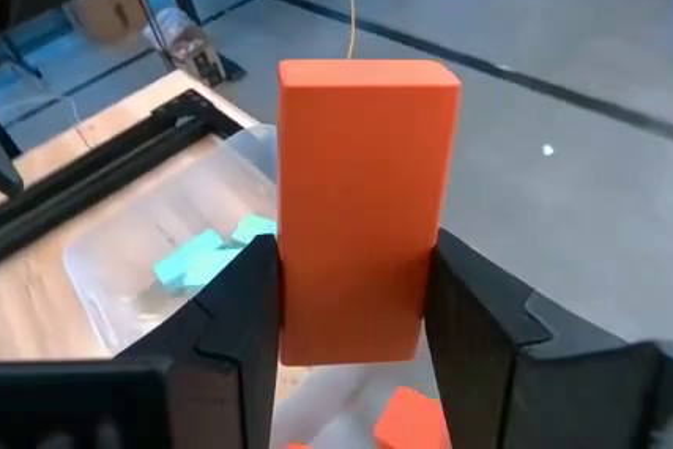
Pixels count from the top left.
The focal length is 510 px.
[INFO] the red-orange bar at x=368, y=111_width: 3 cm
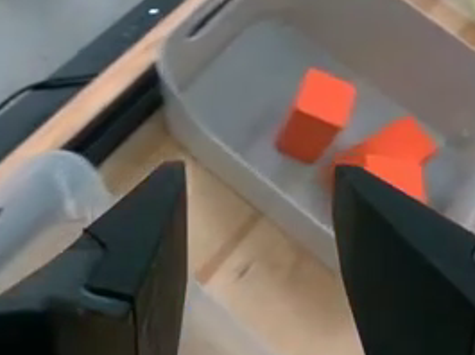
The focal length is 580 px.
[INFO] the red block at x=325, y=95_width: 3 cm
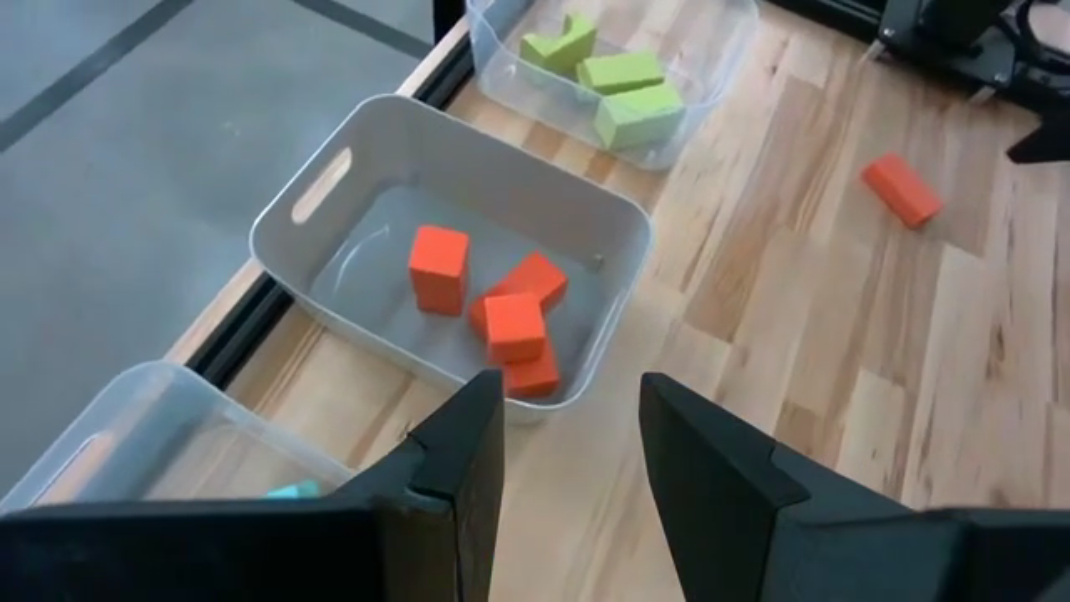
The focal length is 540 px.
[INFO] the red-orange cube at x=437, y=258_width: 3 cm
